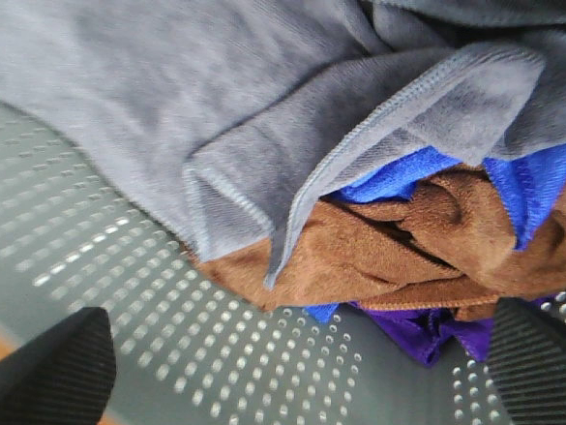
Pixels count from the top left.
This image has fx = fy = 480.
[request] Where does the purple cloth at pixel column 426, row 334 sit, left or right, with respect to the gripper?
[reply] Right.
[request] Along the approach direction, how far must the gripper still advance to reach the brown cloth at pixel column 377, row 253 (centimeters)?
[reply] 14.3 cm.
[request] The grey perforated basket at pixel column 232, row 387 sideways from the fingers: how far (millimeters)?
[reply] Left by 33 mm.
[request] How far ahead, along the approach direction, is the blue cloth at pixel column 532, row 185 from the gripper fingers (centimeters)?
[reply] 9.9 cm.
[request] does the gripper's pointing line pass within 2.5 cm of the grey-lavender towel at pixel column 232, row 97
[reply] Nope.
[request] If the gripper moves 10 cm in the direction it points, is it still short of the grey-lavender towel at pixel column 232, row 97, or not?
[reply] Yep.
